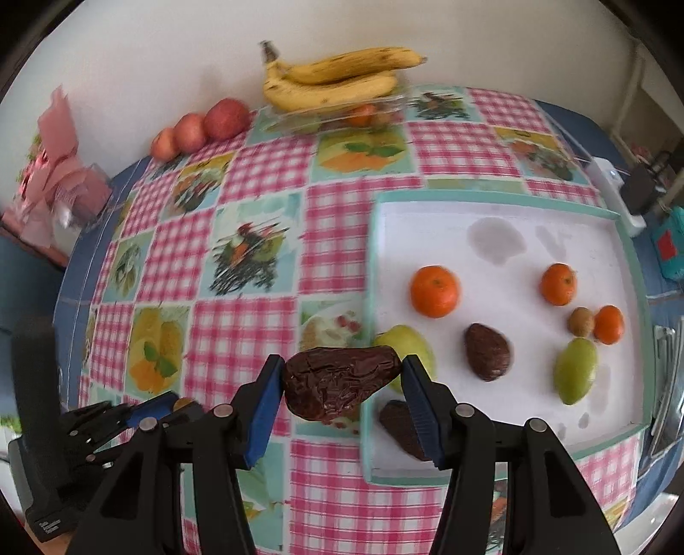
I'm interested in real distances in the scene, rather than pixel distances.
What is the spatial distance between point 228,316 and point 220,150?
11.95 inches

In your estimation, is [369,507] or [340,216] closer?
[369,507]

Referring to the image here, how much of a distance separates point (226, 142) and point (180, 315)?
12.12 inches

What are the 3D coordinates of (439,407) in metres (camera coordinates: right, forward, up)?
(0.033, 0.078, -0.038)

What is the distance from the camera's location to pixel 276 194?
282 mm

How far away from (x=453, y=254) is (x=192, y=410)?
25.1cm

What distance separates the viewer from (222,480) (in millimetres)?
47

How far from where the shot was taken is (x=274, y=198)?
28.1cm

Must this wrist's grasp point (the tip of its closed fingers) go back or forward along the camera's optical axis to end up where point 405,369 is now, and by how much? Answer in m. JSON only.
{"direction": "back", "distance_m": 0.018}

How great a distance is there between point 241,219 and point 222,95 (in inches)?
12.60

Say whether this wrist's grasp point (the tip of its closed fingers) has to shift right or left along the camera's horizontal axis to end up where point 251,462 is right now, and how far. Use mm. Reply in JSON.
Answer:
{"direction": "left", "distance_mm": 27}

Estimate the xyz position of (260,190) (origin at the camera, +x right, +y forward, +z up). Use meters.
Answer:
(-0.096, 0.290, 0.125)

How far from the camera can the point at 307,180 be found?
10.93 inches

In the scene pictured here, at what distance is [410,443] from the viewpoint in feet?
0.49

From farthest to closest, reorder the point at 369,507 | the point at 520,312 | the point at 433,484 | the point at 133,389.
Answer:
the point at 133,389, the point at 520,312, the point at 369,507, the point at 433,484

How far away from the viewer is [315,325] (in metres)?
0.22

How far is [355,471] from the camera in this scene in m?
0.17

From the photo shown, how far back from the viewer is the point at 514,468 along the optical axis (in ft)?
0.18

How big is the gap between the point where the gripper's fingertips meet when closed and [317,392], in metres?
0.03

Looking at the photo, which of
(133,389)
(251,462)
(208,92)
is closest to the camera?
(251,462)

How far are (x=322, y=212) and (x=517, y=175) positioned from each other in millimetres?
227

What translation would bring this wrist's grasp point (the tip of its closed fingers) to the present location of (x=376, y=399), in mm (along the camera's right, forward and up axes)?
(25, 54, -43)

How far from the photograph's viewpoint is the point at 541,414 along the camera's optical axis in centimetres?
15.3

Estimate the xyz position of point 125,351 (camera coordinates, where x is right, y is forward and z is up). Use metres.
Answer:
(-0.292, 0.260, -0.079)

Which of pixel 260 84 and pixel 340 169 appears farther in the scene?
pixel 260 84

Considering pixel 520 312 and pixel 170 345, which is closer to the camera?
pixel 520 312

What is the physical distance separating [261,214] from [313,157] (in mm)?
96
